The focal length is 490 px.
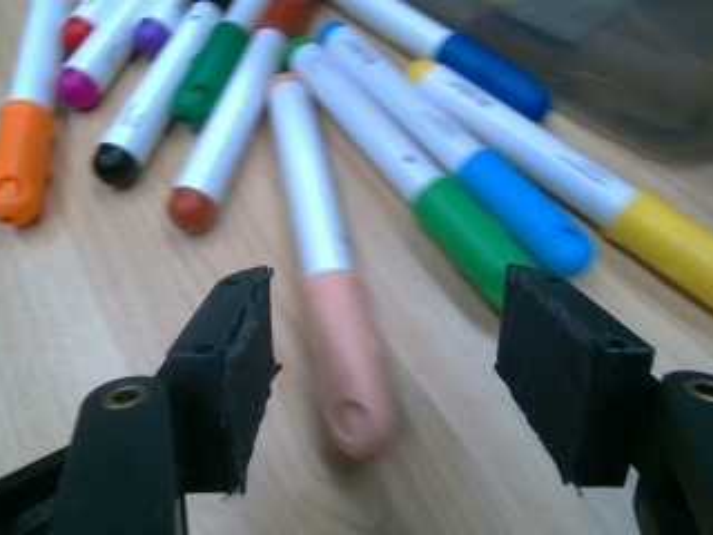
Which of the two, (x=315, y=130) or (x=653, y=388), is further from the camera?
(x=315, y=130)

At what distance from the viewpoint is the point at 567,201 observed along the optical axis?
0.511ft

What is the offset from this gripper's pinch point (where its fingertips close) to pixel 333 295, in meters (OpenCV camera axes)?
(-0.013, 0.001, 0.023)

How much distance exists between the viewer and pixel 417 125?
163 mm

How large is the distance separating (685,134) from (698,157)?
10mm

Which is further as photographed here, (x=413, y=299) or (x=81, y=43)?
(x=81, y=43)

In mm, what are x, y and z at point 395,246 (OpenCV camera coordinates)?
(12, -7, 155)

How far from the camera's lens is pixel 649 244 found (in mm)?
142

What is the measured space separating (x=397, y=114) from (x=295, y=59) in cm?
4.8

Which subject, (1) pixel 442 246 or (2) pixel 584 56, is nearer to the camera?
(1) pixel 442 246

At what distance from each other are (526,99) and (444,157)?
0.040m

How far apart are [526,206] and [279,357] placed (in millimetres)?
84

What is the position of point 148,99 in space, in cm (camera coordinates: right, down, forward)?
(-7.4, -6.0, 17.0)

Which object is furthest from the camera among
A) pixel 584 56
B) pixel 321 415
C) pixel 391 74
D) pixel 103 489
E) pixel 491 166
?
pixel 584 56

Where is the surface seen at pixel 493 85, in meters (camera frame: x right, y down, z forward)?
(0.049, -0.065, 0.174)

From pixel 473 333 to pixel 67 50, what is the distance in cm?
19.7

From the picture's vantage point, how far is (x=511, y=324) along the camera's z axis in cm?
9.3

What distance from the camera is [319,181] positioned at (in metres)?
0.155

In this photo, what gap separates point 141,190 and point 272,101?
5.6 cm

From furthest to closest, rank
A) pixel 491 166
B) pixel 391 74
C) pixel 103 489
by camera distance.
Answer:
pixel 391 74 > pixel 491 166 > pixel 103 489

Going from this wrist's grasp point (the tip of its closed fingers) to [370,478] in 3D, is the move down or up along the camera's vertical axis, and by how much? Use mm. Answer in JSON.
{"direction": "down", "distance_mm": 46}

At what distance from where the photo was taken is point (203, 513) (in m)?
0.115

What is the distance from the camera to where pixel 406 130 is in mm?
168

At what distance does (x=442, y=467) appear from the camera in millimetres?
123

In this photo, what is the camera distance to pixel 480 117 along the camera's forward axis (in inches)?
6.53

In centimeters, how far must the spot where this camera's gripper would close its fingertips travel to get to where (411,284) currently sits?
3.7

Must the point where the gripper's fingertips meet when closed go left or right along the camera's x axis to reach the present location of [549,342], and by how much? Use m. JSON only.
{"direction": "right", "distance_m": 0.025}
